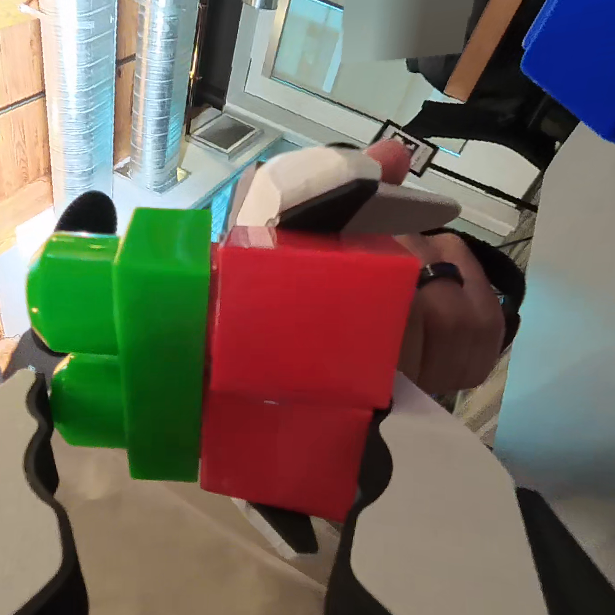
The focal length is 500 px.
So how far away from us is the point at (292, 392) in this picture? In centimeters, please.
Estimated at 10.6 cm.
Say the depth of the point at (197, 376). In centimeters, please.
The camera is 10.7 cm from the point at (197, 376).
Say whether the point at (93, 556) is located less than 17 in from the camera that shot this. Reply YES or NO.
YES
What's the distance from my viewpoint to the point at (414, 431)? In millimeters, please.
That's 103 mm.
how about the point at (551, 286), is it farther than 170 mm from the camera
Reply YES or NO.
YES
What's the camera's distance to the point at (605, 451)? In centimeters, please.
Looks like 21.7 cm.
